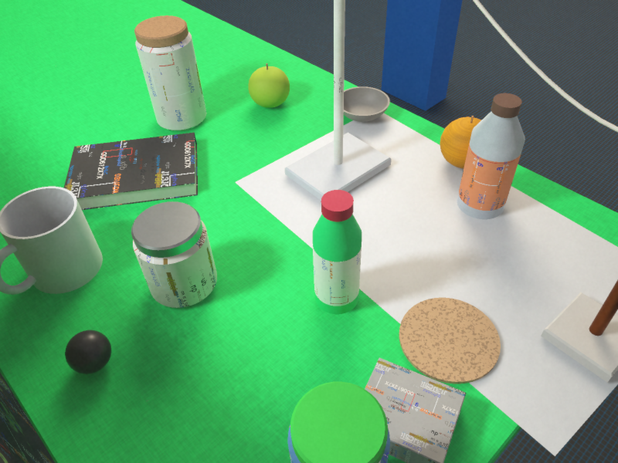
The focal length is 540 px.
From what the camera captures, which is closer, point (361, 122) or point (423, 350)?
point (423, 350)

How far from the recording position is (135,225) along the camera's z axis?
1.792ft

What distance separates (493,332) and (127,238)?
0.445 metres

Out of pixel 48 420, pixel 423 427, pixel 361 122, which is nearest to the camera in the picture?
pixel 423 427

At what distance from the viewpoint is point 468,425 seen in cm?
48.8

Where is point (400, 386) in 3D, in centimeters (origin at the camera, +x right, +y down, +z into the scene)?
(8.3, 14.1, 48.6)

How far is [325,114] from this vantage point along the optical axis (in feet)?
2.795

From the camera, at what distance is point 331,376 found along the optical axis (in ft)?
1.732

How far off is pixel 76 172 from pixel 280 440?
1.540 ft

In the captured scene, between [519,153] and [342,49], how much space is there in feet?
0.774

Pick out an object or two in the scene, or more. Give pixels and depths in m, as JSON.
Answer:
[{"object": "bottle", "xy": [492, 160], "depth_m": 0.610}, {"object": "box", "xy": [415, 412], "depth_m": 0.469}, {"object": "jar", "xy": [174, 254], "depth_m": 0.532}, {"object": "coaster", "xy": [449, 340], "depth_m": 0.547}]

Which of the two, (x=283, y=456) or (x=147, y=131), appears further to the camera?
(x=147, y=131)

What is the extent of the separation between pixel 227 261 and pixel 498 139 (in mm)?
341

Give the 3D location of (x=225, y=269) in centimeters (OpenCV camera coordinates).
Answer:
(-9.9, 4.5, 63.0)

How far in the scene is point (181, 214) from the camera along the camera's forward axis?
1.825 feet

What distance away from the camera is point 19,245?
0.557m

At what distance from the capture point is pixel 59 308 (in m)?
0.598

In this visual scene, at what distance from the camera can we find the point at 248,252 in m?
0.648
